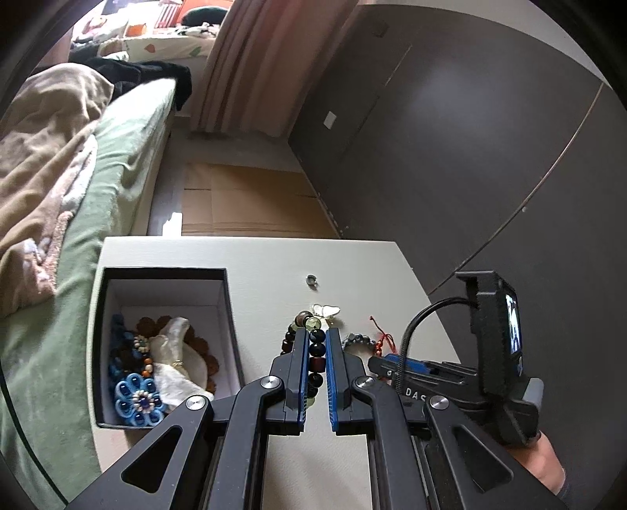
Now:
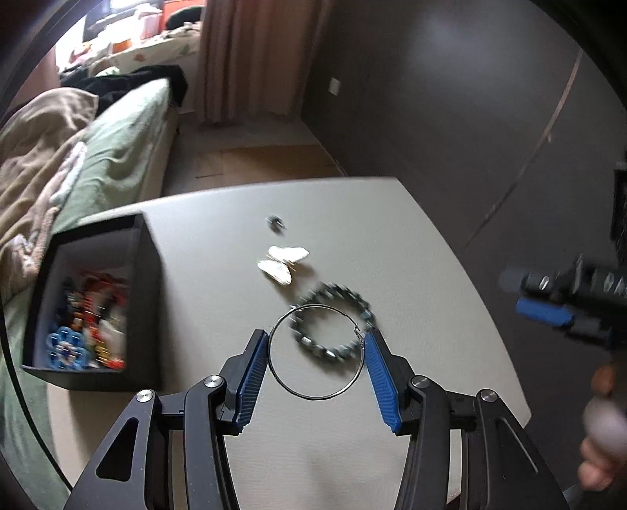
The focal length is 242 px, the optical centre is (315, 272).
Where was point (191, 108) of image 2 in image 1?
[187, 113]
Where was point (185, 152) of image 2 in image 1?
[174, 158]
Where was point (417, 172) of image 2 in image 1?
[397, 220]
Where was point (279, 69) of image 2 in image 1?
[279, 91]
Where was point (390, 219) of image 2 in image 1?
[391, 280]
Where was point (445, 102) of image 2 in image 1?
[435, 161]
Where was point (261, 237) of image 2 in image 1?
[302, 292]
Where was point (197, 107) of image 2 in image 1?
[193, 113]
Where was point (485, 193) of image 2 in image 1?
[456, 248]
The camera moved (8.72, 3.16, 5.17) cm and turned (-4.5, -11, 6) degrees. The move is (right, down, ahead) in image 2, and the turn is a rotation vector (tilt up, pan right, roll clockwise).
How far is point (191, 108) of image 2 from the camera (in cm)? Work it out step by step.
Same point in image 1: (187, 113)
Lens distortion: too large to triangulate
Depth ≈ 106.0 cm
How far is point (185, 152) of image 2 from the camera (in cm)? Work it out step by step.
Same point in image 1: (174, 158)
Lens distortion: too large to triangulate
Depth ≈ 100.3 cm
